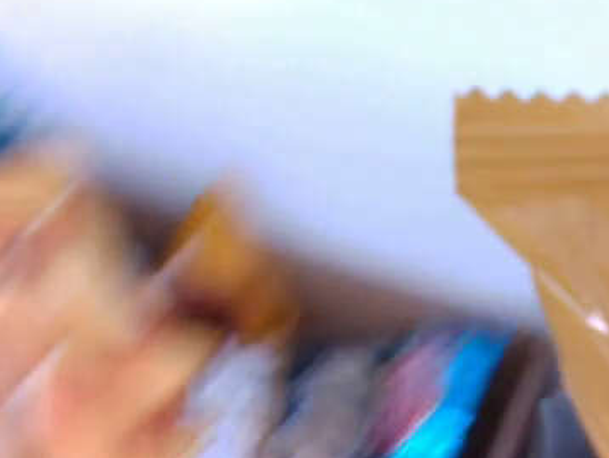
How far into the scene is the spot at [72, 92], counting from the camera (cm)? 48.3 cm from the camera.
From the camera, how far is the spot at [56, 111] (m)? Roughly 0.487 m.
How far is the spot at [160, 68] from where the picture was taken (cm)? 44.9 cm, roughly.
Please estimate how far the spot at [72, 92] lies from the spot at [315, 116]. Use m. It's about 0.124 m.
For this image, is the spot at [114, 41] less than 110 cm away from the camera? yes
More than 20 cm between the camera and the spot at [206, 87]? yes
